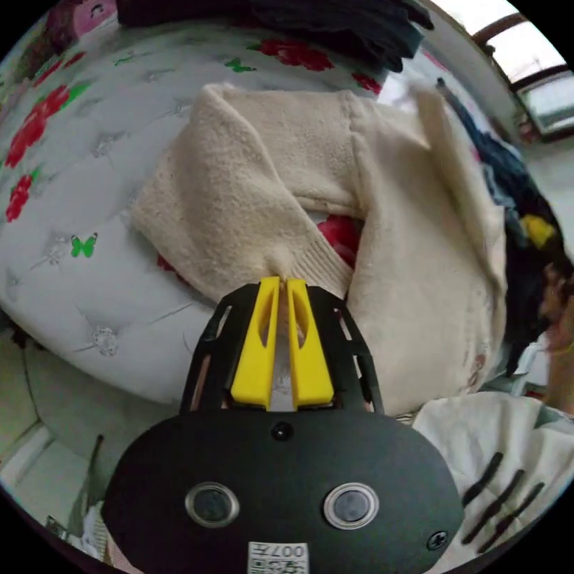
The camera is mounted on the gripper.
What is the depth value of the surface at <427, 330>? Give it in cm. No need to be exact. Close to 24 centimetres.
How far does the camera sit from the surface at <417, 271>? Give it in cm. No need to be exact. Estimated at 23 centimetres.
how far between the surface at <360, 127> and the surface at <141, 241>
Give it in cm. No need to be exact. They're about 31 centimetres apart.
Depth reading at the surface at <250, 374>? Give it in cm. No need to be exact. About 7 centimetres from the camera.
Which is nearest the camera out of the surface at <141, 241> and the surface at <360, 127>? Closer: the surface at <141, 241>
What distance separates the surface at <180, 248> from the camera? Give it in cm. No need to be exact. Maybe 16 centimetres.
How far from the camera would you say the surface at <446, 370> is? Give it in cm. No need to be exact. It's roughly 26 centimetres from the lens.
